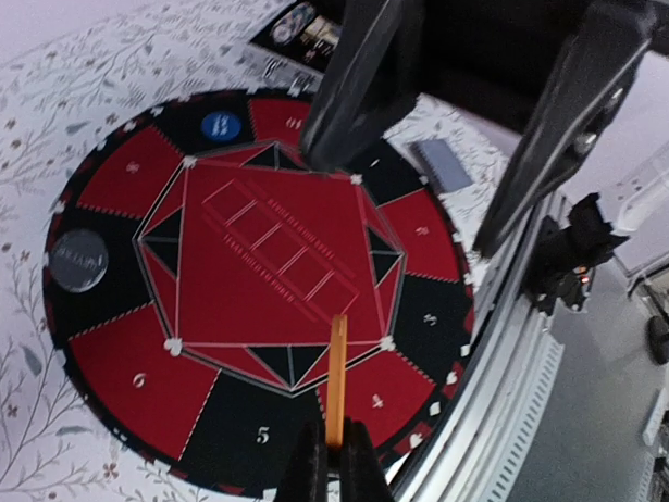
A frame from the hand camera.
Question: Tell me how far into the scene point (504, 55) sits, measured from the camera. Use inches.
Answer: Around 4 inches.

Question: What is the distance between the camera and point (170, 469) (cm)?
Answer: Roughly 25 centimeters.

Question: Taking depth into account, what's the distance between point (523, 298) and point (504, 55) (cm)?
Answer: 44 centimeters or so.

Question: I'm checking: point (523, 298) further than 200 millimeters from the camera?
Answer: yes

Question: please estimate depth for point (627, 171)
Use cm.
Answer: Maybe 54 centimeters.

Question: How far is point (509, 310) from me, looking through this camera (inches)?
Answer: About 18 inches from the camera.

